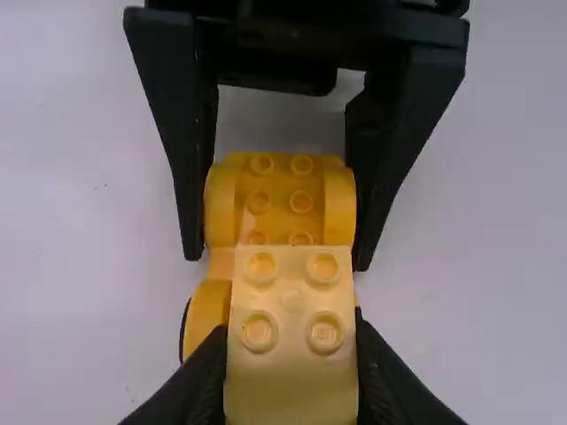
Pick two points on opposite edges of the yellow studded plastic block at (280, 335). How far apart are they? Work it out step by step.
Actual size: about 3.1 cm
Edges: (229, 335), (354, 335)
Apparent size = 354 - 229 = 125 px
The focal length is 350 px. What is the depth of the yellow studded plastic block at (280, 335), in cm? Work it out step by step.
Depth = focal length * actual size / apparent size = 350 * 3.1 / 125 = 8.7 cm
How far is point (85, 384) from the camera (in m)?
0.133
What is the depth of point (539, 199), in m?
0.159
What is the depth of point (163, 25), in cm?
9.2
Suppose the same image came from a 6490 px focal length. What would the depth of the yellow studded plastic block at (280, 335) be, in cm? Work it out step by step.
Depth = focal length * actual size / apparent size = 6490 * 3.1 / 125 = 161.0 cm
